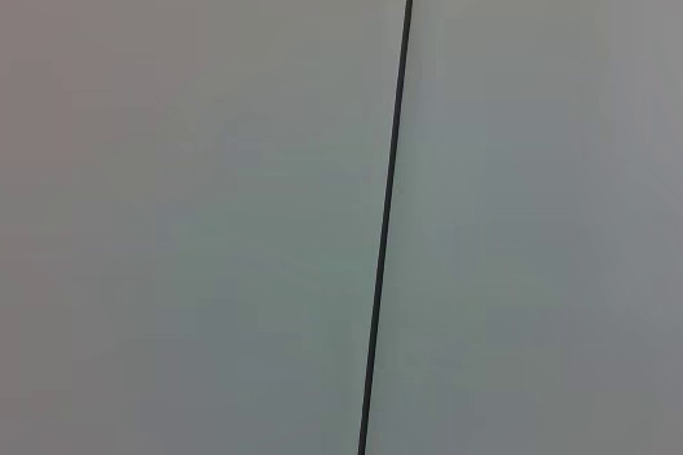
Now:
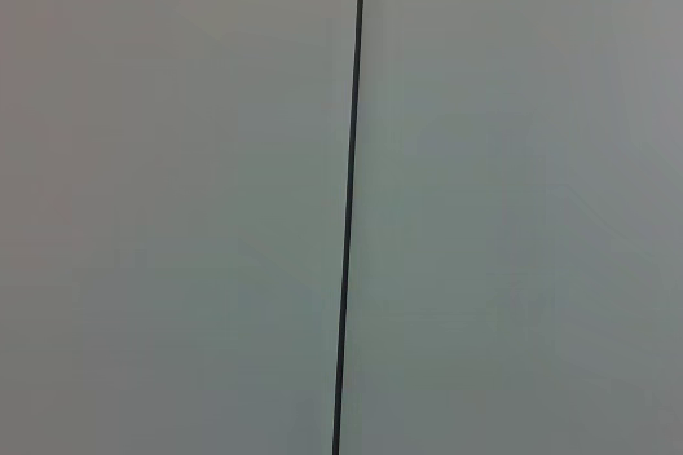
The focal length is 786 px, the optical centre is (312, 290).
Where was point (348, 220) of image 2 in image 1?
[394, 143]
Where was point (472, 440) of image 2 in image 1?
[514, 381]
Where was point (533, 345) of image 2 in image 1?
[586, 285]
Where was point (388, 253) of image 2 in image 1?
[435, 181]
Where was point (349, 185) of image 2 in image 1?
[397, 106]
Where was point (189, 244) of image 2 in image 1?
[224, 160]
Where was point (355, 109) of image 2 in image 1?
[407, 24]
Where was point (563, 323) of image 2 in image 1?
[620, 263]
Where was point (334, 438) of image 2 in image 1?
[367, 372]
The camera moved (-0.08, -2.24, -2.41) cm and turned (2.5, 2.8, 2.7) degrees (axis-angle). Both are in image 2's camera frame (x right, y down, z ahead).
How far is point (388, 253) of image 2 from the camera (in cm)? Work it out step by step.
In image 1: (435, 181)
Lens distortion: small
Without the rotation = (435, 181) rotated by (-2.5, -2.8, -2.7) degrees = (391, 212)
Parallax in y = 212 − 253 = -41 px
Pixels from centre = 212 − 290 = -78 px
Depth = (focal length × move down − pixels from centre × move ahead) ÷ parallax = (786 × (-2.24) − (-78) × (-2.41)) ÷ (-41) = (-1760.64 − 187.98) ÷ (-41) = -1948.62 ÷ (-41) = 47.5 cm
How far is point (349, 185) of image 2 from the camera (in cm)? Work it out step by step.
In image 1: (397, 106)
Lens distortion: small
Without the rotation = (397, 106) rotated by (-2.5, -2.8, -2.7) degrees = (350, 140)
Parallax in y = 140 − 185 = -45 px
Pixels from centre = 140 − 290 = -150 px
Depth = (focal length × move down − pixels from centre × move ahead) ÷ parallax = (786 × (-2.24) − (-150) × (-2.41)) ÷ (-45) = (-1760.64 − 361.5) ÷ (-45) = -2122.14 ÷ (-45) = 47.2 cm
